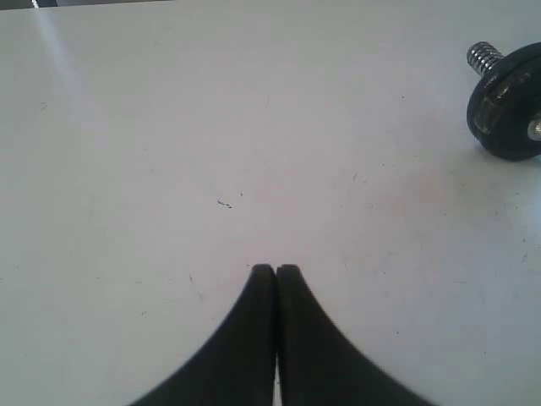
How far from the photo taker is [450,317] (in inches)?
9.42

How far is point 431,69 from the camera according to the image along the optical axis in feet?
1.554

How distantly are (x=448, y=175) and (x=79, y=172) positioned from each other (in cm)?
30.2

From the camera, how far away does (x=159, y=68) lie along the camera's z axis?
1.629ft

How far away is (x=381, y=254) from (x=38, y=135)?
12.86 inches

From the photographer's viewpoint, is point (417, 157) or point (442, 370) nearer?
point (442, 370)

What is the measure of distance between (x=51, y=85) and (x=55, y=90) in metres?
0.015

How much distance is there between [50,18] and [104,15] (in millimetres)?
82

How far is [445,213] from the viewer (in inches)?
11.91

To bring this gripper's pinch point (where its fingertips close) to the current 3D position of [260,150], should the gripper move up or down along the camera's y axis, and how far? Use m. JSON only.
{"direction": "up", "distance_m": 0.061}

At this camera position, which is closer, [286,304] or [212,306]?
[286,304]

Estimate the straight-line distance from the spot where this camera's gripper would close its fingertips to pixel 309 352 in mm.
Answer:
46

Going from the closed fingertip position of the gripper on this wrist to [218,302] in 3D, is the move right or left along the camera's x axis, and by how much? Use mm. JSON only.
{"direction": "left", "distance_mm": 32}

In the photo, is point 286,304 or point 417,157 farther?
point 417,157

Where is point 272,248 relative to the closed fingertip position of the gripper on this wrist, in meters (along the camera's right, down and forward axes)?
(0.001, 0.012, 0.162)

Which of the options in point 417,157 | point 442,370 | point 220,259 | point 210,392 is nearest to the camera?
point 210,392

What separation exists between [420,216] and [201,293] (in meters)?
0.163

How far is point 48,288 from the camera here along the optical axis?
0.262 metres

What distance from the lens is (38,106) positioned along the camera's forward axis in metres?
0.436

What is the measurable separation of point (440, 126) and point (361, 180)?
0.113 metres

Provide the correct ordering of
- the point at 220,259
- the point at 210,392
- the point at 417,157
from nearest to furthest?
the point at 210,392 < the point at 220,259 < the point at 417,157

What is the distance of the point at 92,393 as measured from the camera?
213 mm

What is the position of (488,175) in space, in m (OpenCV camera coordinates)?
(0.174, -0.007, 0.333)

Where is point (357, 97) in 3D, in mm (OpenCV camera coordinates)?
(91, -89, 431)

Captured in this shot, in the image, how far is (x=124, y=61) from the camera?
513 mm

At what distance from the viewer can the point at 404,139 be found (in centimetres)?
37.3

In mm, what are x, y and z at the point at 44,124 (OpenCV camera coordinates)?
(-219, -58, 409)
